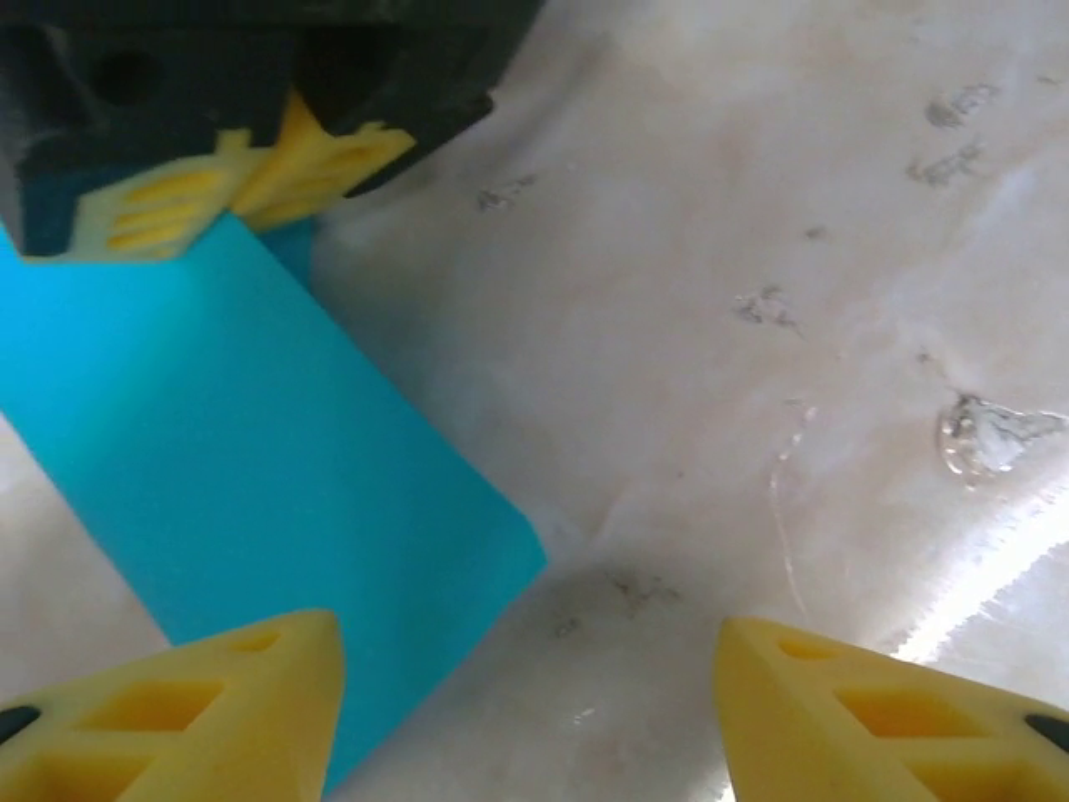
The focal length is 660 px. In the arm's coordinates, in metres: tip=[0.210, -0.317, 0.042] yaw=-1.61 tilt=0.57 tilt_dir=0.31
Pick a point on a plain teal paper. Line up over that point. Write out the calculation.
Plain teal paper: at (254, 477)
Going straight down, the gripper lands at: (564, 600)
Gap right in the picture ≈ -0.055 m
Gap up in the picture ≈ 0.023 m
Picture right, in the arm's axes = (cos(yaw), sin(yaw)) = (cos(-1.61), sin(-1.61)) = (-0.039, -0.999)
Picture up, in the arm's axes = (-sin(yaw), cos(yaw)) = (0.999, -0.039)
Move = gap right · picture right + gap up · picture up = -0.055 · (-0.039, -0.999) + 0.023 · (0.999, -0.039) = (0.025, 0.054) m
Goal = tip + move = (0.210, -0.317) + (0.025, 0.054) = (0.235, -0.263) m
Distance to move = √(0.025² + 0.054²) = 0.060 m
Already lined up (within 0.02 m)? 0.060 ≥ 0.02, so no
